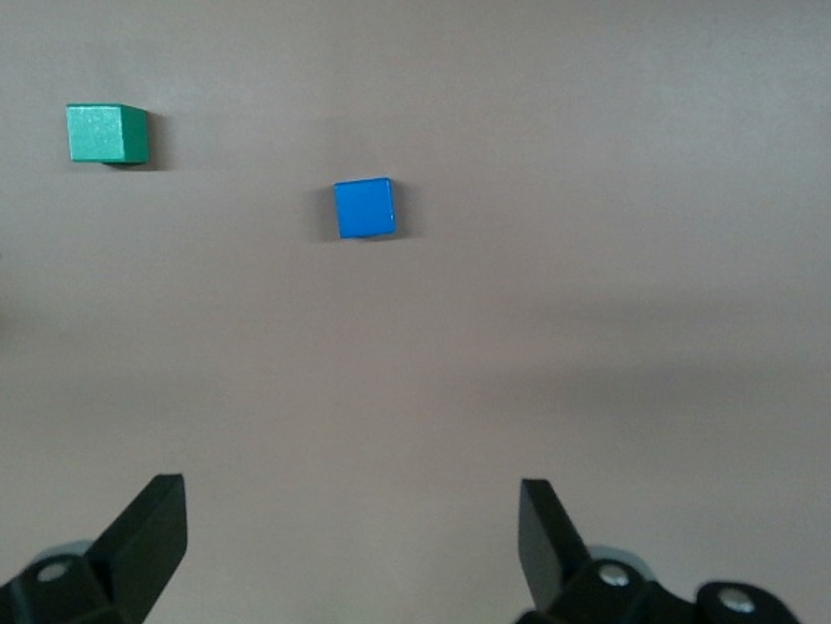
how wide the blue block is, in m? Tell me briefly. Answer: Around 0.05m across.
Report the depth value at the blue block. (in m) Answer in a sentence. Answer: It's 0.50m away.
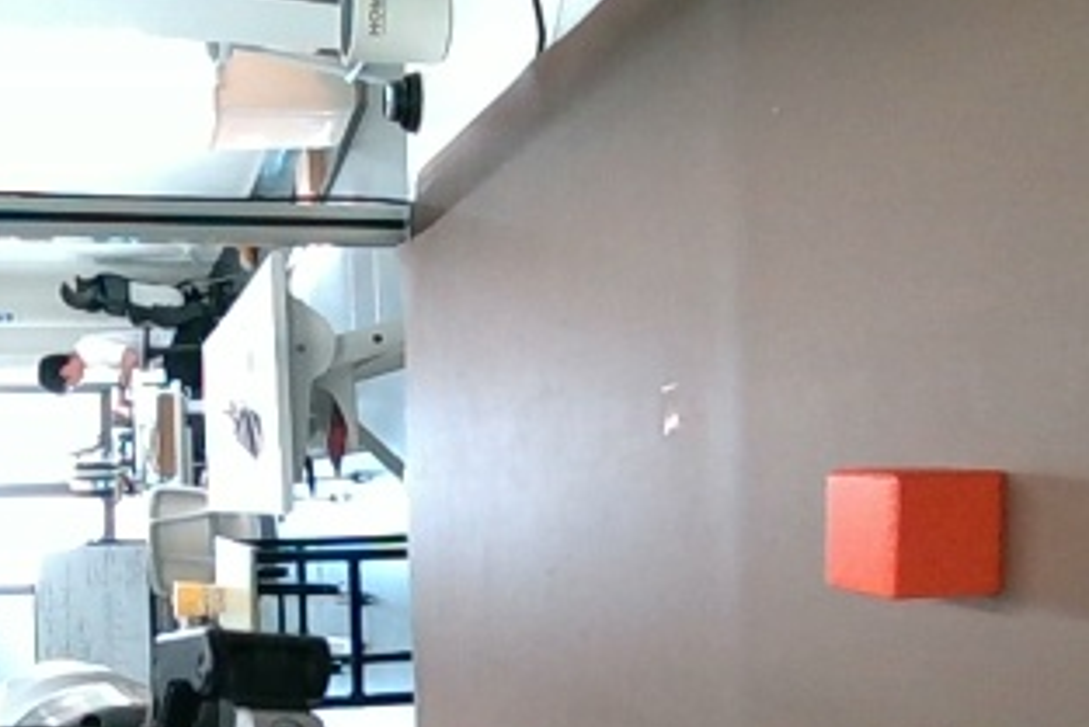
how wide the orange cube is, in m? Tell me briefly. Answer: Around 0.07m across.
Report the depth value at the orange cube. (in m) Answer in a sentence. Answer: It's 0.52m away.
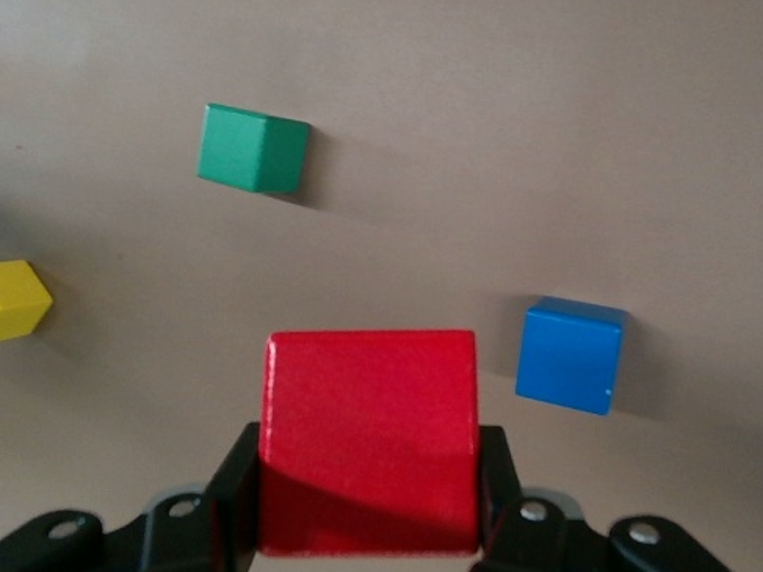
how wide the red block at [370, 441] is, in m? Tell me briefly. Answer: Around 0.05m across.
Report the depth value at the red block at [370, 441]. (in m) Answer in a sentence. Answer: It's 0.13m away.
